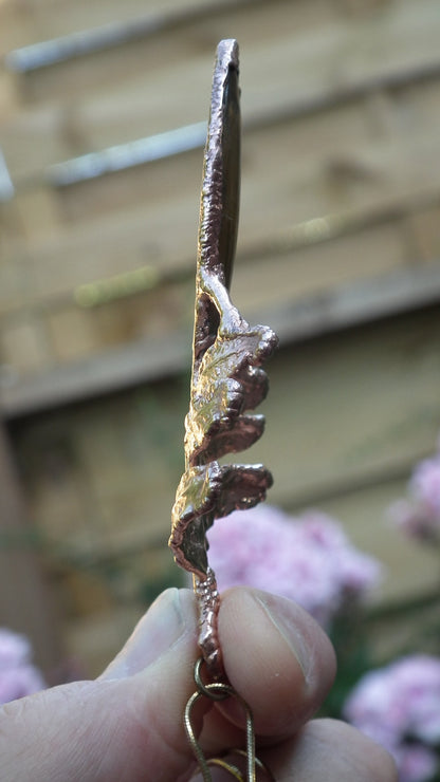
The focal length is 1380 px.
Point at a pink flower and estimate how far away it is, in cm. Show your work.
Location: (291, 558)
Endpoints: (208, 535), (376, 581)
Size in pixels = √((376 - 208)² + (581 - 535)²) = 174 px
Real size ≈ 6.0 cm
Depth = focal length · real size / size in pixels = 1380 · 6.0 / 174 = 47.6 cm
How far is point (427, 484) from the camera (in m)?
0.520
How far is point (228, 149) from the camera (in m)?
0.335
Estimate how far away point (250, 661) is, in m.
0.323
